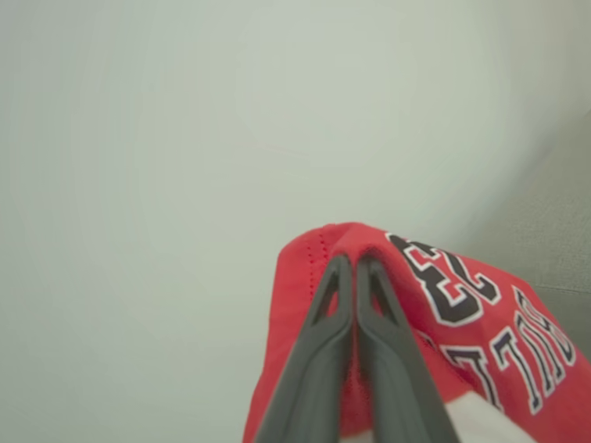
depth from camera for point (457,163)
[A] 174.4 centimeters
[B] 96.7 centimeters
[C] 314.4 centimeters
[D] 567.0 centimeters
B
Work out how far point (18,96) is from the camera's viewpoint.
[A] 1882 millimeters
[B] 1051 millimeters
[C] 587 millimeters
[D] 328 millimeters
C
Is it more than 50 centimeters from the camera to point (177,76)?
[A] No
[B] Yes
B
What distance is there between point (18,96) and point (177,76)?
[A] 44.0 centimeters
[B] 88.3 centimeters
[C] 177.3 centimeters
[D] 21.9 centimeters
D
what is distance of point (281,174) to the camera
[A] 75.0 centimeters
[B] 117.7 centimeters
A
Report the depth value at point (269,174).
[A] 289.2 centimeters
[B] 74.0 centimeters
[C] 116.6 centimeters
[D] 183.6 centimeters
B
